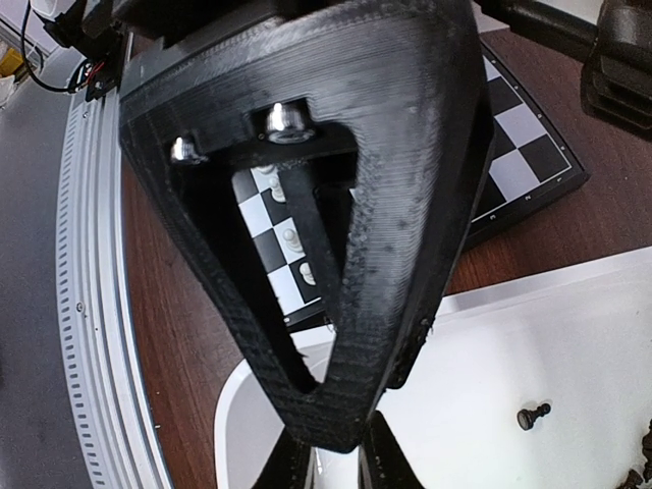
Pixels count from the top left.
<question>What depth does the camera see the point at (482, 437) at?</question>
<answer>198 millimetres</answer>
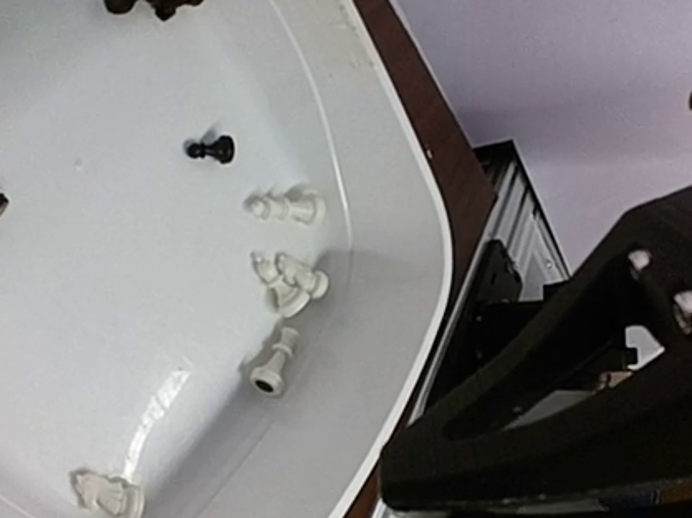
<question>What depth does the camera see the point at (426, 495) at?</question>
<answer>89 millimetres</answer>
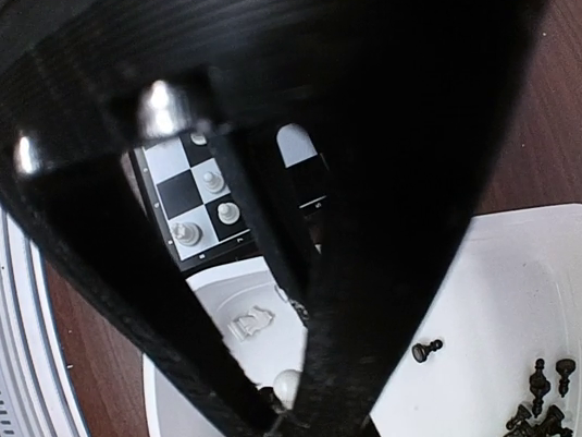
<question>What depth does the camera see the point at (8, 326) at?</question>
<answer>280 millimetres</answer>
